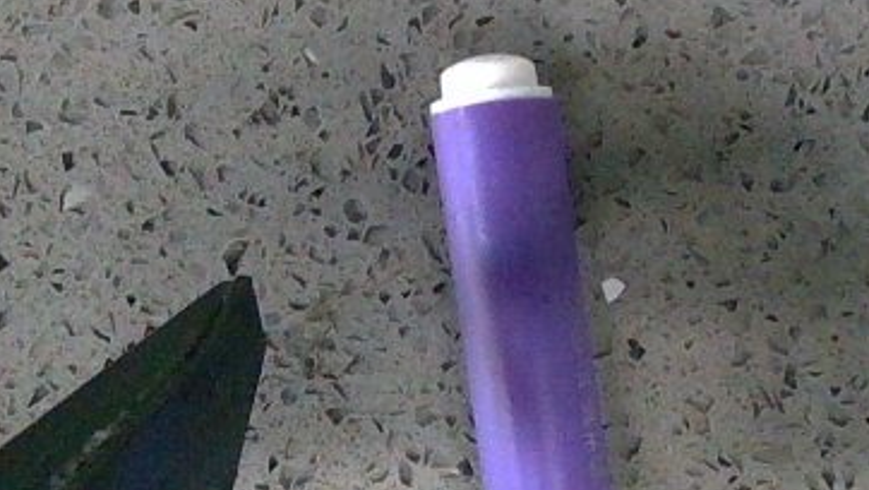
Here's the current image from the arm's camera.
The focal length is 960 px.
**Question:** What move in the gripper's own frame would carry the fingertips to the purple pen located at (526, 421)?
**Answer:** 12 mm to the left, 19 mm down, 4 mm forward

